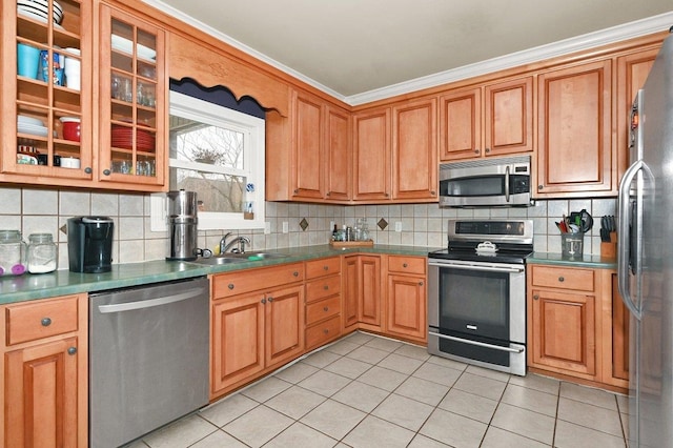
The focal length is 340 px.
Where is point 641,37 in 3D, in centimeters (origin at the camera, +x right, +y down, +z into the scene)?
(207, -127, 234)

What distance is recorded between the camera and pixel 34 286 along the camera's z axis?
147 cm

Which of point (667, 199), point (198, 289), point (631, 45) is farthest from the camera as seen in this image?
point (631, 45)

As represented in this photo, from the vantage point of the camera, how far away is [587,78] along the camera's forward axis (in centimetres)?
255

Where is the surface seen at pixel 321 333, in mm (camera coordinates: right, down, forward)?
(-133, 958, 3000)

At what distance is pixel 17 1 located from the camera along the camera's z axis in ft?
5.20

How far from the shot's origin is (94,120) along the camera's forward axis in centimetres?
181

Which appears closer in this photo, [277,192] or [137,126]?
[137,126]

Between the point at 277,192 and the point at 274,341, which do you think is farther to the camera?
the point at 277,192

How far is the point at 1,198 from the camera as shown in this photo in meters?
1.76

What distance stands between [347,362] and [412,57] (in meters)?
2.54

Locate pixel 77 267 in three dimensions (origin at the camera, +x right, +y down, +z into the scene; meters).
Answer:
(-1.38, 0.23, 1.83)

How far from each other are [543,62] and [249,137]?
2.48 m

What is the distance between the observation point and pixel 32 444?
4.62 feet

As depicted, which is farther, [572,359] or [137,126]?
[572,359]

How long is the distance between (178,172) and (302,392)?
1820mm

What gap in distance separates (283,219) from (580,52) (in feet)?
9.03

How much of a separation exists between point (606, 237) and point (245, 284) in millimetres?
2684

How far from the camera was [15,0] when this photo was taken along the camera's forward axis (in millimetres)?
1563

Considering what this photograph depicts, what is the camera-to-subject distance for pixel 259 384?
2.44 m

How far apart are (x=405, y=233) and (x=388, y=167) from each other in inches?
29.9

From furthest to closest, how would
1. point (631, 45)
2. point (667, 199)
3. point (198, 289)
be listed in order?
point (631, 45) > point (198, 289) > point (667, 199)

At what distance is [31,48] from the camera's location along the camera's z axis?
1633 mm
